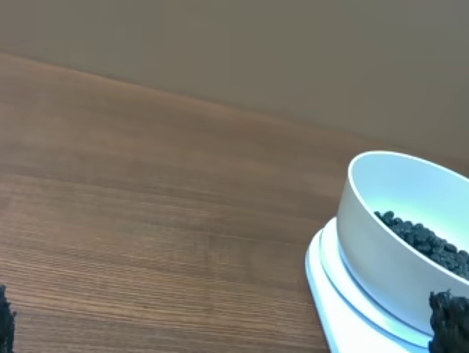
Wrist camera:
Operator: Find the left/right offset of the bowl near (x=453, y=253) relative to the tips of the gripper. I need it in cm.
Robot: right 18.0
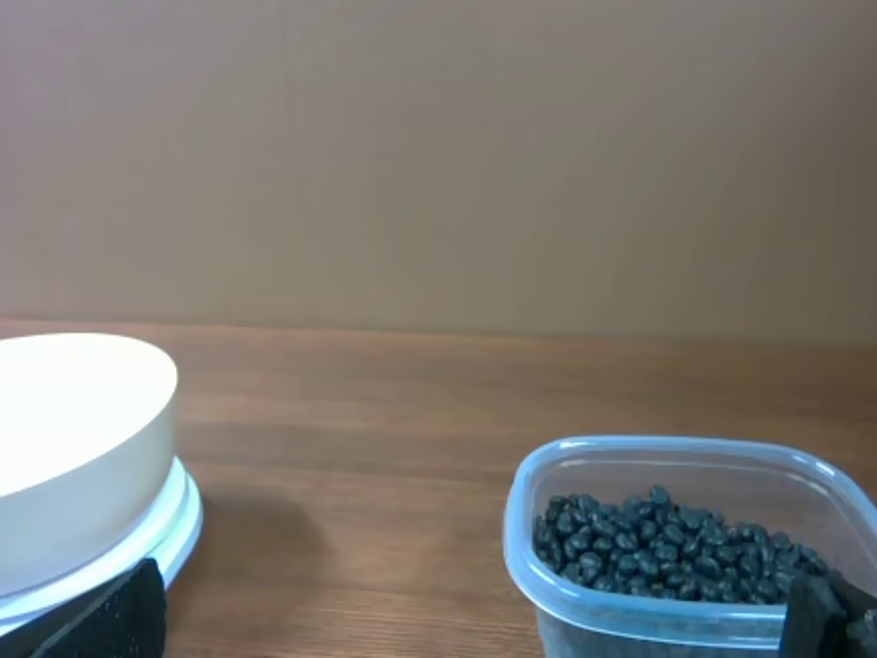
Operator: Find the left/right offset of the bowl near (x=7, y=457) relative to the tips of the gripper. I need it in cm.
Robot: left 26.4
